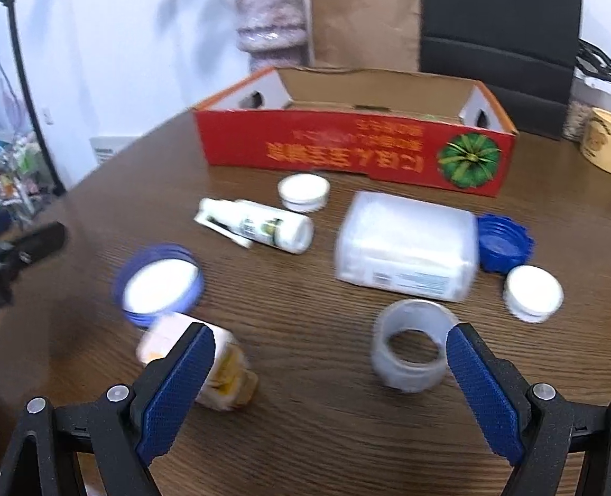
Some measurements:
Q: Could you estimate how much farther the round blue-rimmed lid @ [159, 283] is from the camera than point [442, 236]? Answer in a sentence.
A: The round blue-rimmed lid @ [159, 283] sits 39 mm further back.
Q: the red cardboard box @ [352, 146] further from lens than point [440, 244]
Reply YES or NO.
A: YES
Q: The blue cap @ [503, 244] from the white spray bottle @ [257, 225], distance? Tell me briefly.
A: Looks like 188 mm.
